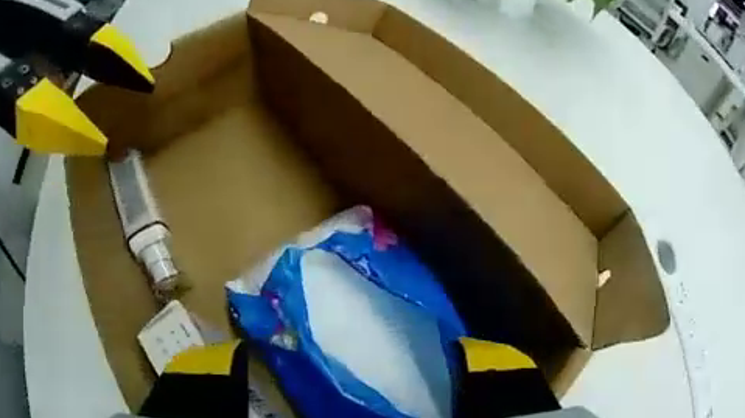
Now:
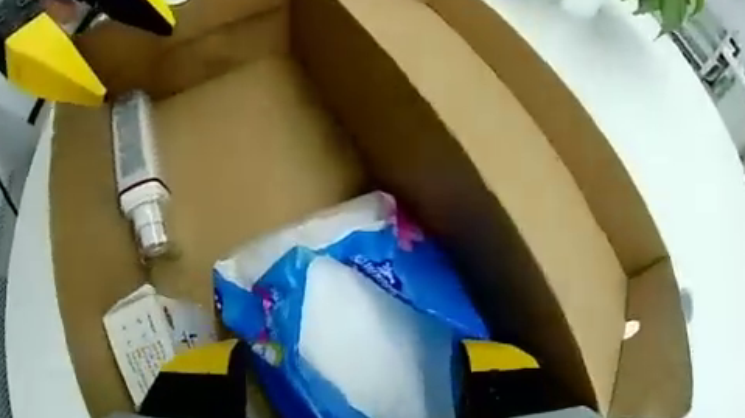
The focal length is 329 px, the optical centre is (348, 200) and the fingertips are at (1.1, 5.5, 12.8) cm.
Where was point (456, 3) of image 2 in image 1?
[398, 31]
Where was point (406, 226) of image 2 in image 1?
[383, 231]
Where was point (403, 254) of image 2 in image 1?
[381, 254]
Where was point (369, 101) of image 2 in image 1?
[335, 131]
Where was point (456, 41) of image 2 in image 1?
[404, 64]
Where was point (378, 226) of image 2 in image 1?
[357, 230]
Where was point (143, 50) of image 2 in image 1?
[131, 109]
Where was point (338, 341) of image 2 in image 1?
[339, 323]
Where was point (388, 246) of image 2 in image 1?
[365, 245]
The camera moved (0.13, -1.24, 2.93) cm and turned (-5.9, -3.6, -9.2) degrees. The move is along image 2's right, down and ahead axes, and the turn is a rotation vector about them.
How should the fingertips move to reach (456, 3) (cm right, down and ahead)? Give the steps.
Same point in image 1: (398, 31)
Lens distortion: too large to triangulate
Estimated depth ~ 23.7 cm
Right of the camera ~ 9.4 cm
Down from the camera ~ -17.1 cm
From the fingertips = (right, down, depth) - fingertips = (9.4, -17.1, 23.7) - (1.1, 5.5, 12.8) = (8.3, -22.6, 10.9) cm
Between the fingers? no
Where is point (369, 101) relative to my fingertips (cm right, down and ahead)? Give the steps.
Same point in image 1: (335, 131)
Lens distortion: small
With the camera's turn undone = (335, 131) rotated by (5.9, 3.6, 9.2) degrees = (370, 95)
Parallax in y = 95 - 101 = -6 px, too small to triangulate
Estimated depth ~ 15.8 cm
Right of the camera = (x - centre x) * depth / focal length = (369 - 348) * 15.8 / 329 = 1.0 cm
Down from the camera = (y - centre y) * depth / focal length = (101 - 200) * 15.8 / 329 = -4.8 cm
From the fingertips = (right, down, depth) - fingertips = (1.0, -4.8, 15.8) - (1.1, 5.5, 12.8) = (-0.1, -10.3, 3.0) cm
Between the fingers? no
